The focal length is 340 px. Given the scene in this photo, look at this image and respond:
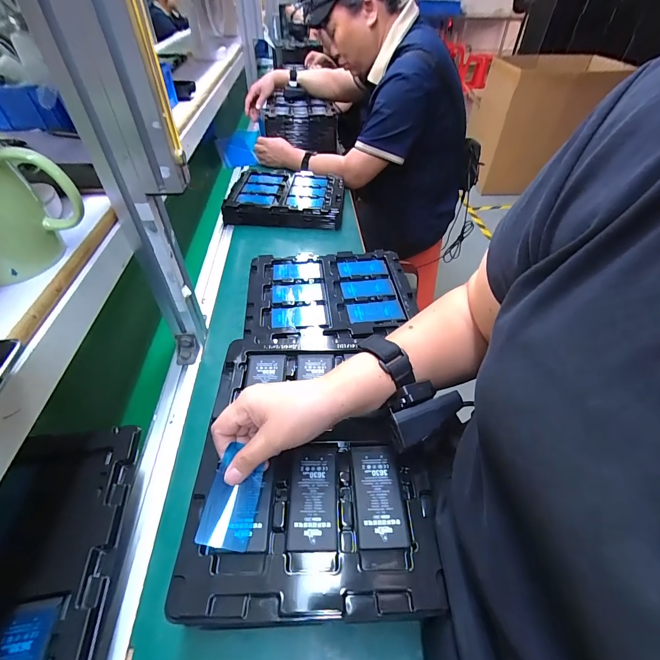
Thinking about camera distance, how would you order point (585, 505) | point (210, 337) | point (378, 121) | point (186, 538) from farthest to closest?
1. point (378, 121)
2. point (210, 337)
3. point (186, 538)
4. point (585, 505)

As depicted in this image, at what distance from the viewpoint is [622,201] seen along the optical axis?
0.147 metres

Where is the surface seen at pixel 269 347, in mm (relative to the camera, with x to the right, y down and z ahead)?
(-76, 23, 428)

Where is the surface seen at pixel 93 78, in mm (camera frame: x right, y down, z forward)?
(-204, -217, 291)

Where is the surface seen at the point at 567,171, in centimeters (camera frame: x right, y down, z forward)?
(12.7, -8.5, 18.1)

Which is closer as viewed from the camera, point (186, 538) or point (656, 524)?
point (656, 524)

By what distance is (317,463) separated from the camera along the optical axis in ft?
1.085

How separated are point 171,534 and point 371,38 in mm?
1107

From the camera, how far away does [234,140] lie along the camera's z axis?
1.123 meters

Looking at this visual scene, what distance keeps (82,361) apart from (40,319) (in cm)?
41.8

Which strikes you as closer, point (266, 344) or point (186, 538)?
point (186, 538)

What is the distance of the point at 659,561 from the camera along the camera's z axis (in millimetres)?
111

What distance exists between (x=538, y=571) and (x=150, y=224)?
1.474ft

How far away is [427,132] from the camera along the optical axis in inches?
35.66

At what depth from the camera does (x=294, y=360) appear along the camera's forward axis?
42.1 centimetres

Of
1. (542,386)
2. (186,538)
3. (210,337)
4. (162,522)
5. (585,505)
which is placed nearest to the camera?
(585,505)

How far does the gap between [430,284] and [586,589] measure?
1.295m

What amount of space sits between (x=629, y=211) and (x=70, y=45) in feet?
1.330

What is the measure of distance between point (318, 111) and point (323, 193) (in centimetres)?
38.7

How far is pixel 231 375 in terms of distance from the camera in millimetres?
403

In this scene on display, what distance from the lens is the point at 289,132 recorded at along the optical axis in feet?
3.351

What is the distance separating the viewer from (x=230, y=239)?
77.9cm

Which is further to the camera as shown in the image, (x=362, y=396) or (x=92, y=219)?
(x=92, y=219)
